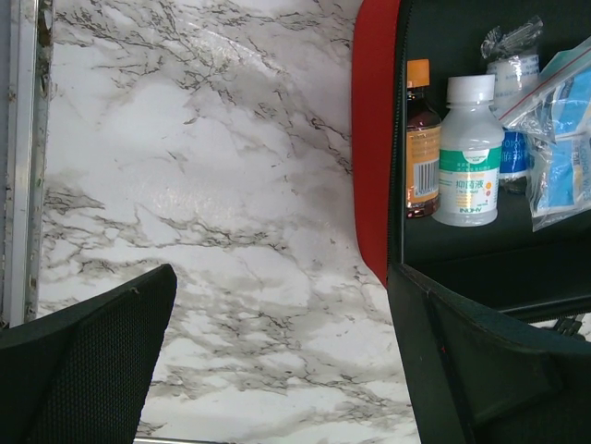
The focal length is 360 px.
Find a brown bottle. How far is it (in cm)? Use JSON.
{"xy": [423, 122], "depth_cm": 22.6}
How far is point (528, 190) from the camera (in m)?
0.26
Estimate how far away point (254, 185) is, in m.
0.28
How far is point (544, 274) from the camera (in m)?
0.28
